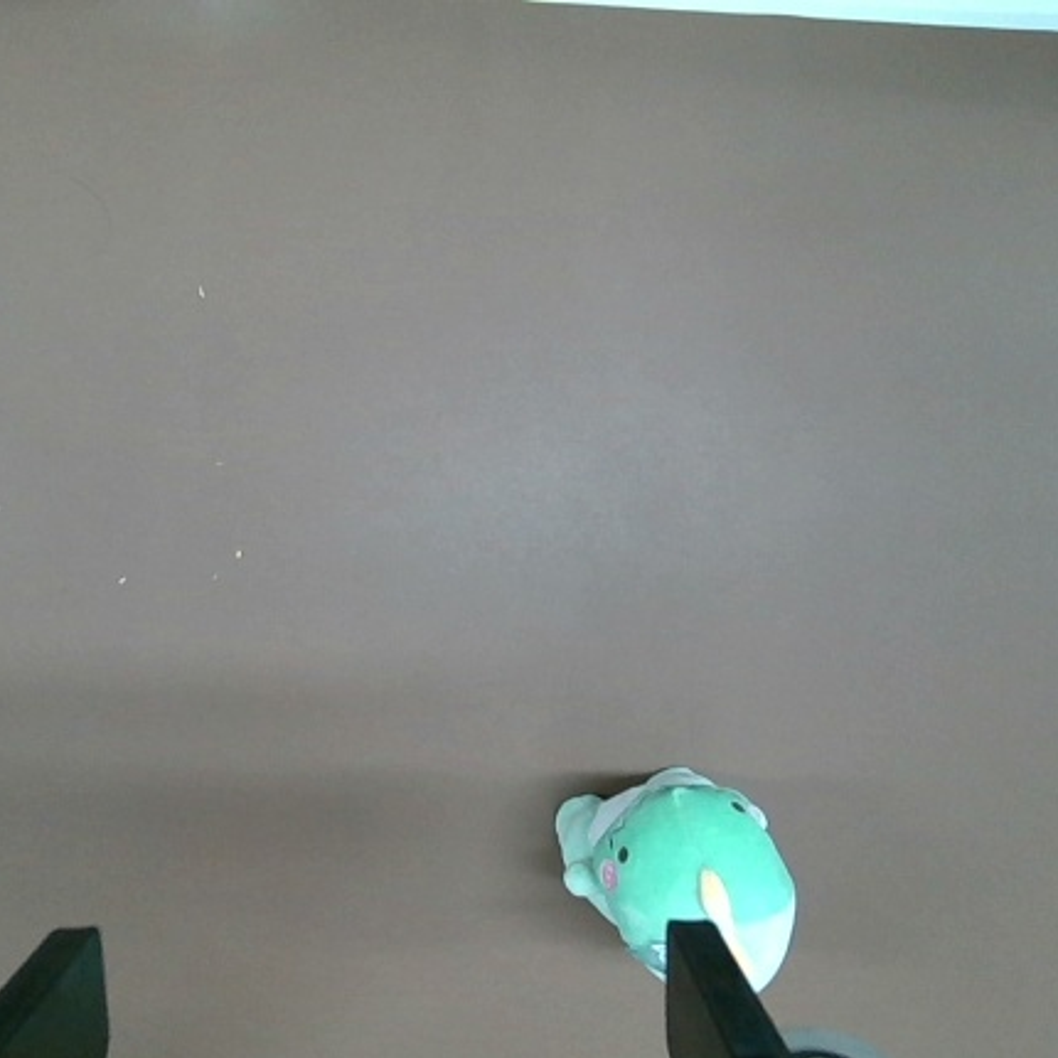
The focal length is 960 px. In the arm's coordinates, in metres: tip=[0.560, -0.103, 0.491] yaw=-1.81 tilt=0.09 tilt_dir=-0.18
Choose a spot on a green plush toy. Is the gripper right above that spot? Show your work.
Green plush toy: pixel (680, 847)
Where the gripper would land: (430, 665)
Error right in the image ≈ 0.132 m
Error up in the image ≈ -0.080 m
Image right, in the arm's axes = (cos(yaw), sin(yaw)) = (cos(-1.81), sin(-1.81)) = (-0.237, -0.972)
Image up, in the arm's axes = (-sin(yaw), cos(yaw)) = (0.972, -0.237)
Move = error right · image right + error up · image up = 0.132 · (-0.237, -0.972) + (-0.080) · (0.972, -0.237) = (-0.109, -0.109) m
Target = tip + move = (0.560, -0.103) + (-0.109, -0.109) = (0.451, -0.212) m
Distance to move = √((-0.109)² + (-0.109)²) = 0.154 m
Lined up (within 0.02 m)? 0.154 ≥ 0.02, so no
